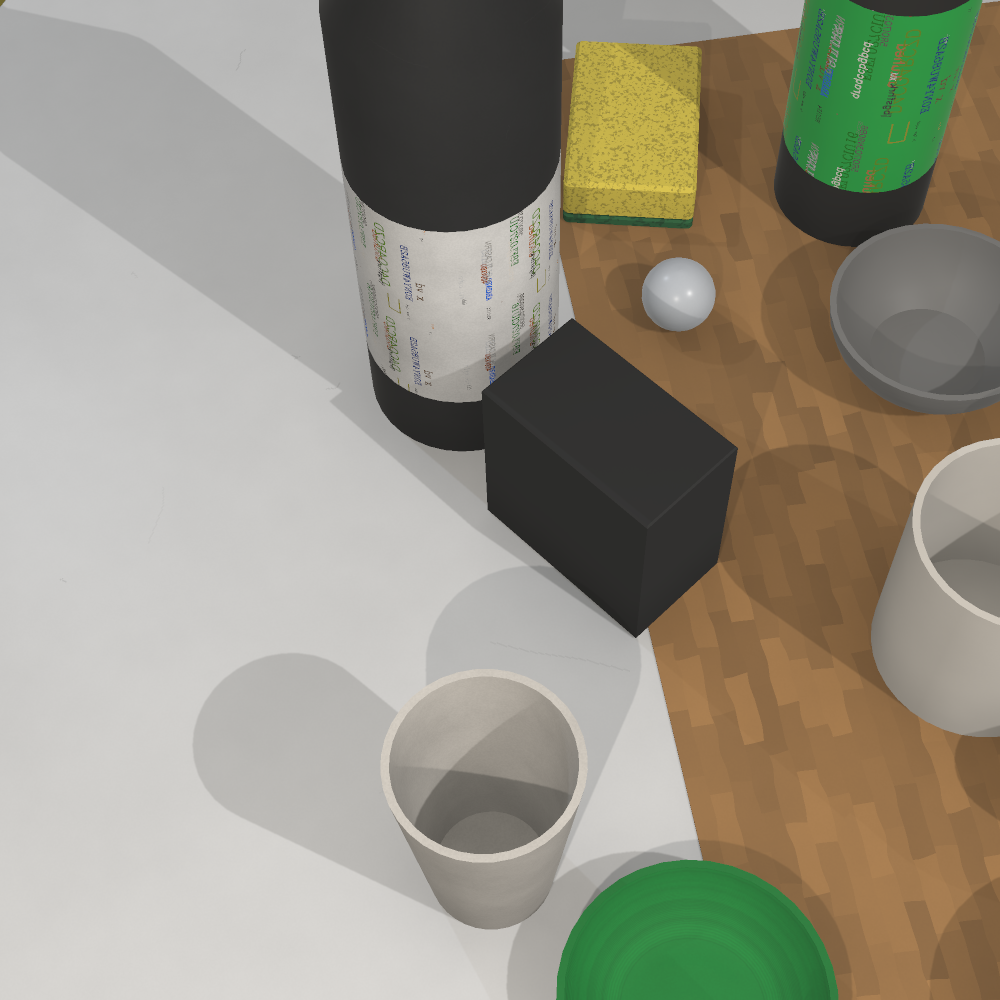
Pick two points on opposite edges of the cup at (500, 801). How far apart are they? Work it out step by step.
Real size ≈ 7.0 cm
Endpoints: (381, 761), (571, 826)
Apparent size = √((571 - 381)² + (826 - 761)²) = 201 px
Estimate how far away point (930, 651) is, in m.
0.674
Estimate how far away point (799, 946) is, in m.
0.649
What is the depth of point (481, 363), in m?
0.734
